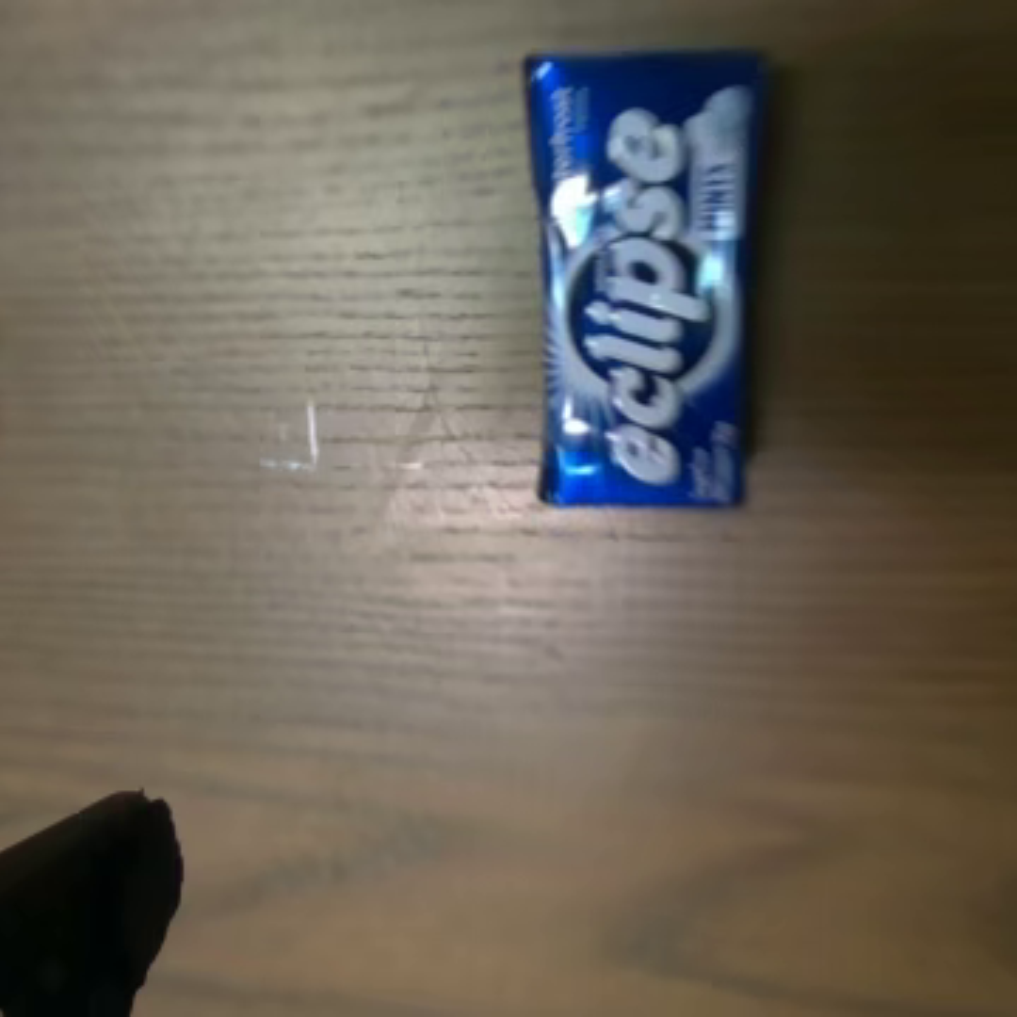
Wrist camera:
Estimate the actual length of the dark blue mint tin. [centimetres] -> roughly 7.4 centimeters
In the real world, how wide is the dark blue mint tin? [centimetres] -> roughly 3.3 centimeters
